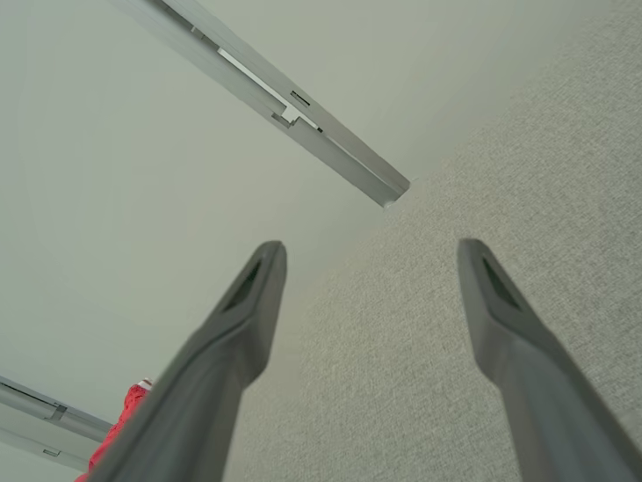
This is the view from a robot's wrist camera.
Prompt: With pixel (140, 422) as zero, what's the depth of pixel (434, 26)?
Response: 22 inches

Prompt: Please give distance of pixel (623, 334) from pixel (434, 26).
Response: 23 inches

Prompt: Which is nearest the camera out of pixel (383, 351) and pixel (623, 226)?
Response: Pixel (623, 226)

Prompt: how about pixel (623, 334), is it farther than 17 inches from the camera
True or false?
Response: False

